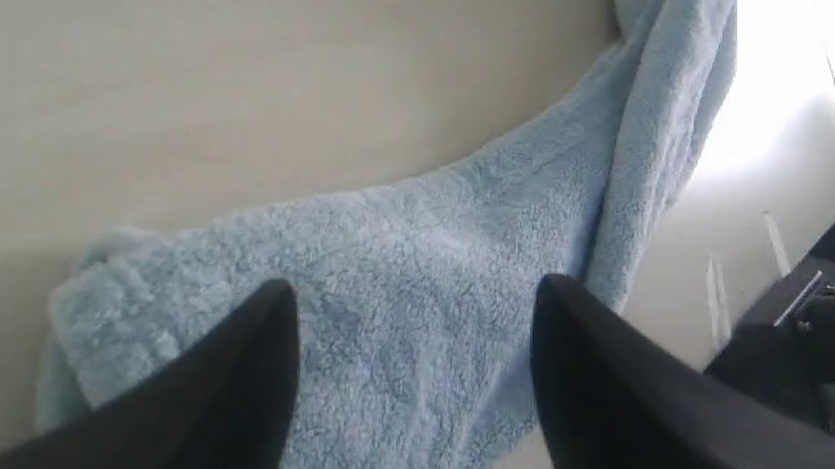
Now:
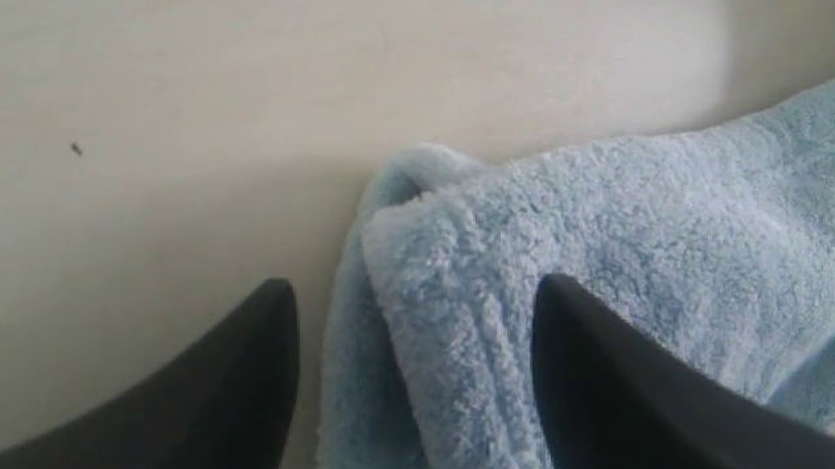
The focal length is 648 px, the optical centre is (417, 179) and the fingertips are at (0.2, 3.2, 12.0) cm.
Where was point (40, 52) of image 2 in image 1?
out of view
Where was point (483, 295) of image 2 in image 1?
[155, 334]
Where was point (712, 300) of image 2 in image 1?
[389, 308]
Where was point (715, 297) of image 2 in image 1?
[391, 306]
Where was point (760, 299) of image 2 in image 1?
[437, 302]
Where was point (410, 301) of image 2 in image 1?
[86, 349]
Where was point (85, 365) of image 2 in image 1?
out of view
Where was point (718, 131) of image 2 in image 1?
[409, 181]
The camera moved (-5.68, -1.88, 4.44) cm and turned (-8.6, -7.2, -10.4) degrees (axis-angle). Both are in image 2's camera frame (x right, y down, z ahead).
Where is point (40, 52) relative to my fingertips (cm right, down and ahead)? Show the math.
Same point in image 1: out of view, so can't triangulate
Estimated depth ≈ 10.9 cm
Right of the camera = (x - centre x) * depth / focal length = (40 - 417) * 10.9 / 648 = -6.3 cm
Down from the camera = (y - centre y) * depth / focal length = (52 - 179) * 10.9 / 648 = -2.1 cm
From the fingertips = (right, down, depth) - fingertips = (-6.3, -2.1, 10.9) - (0.2, 3.2, 12.0) = (-6.5, -5.3, -1.1) cm
Between the fingers? no
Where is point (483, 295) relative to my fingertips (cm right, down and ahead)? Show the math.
Same point in image 1: (155, 334)
Lens distortion: small
With the camera's turn undone = (155, 334) rotated by (8.6, 7.2, 10.4) degrees = (236, 191)
Parallax in x = 236 - 483 = -247 px
Pixels from centre = 236 - 417 = -181 px
Depth = (focal length * move right - pixels from centre * move ahead) / parallax = (648 * (-5.68) - (-181) * 4.44) / (-247) = (-3680.64 - (-803.64)) / (-247) = -2877 / (-247) = 11.6 cm
Right of the camera = (x - centre x) * depth / focal length = (483 - 417) * 11.6 / 648 = 1.2 cm
Down from the camera = (y - centre y) * depth / focal length = (295 - 179) * 11.6 / 648 = 2.1 cm
From the fingertips = (right, down, depth) - fingertips = (1.2, 2.1, 11.6) - (0.2, 3.2, 12.0) = (1.0, -1.1, -0.4) cm
Between the fingers? maybe
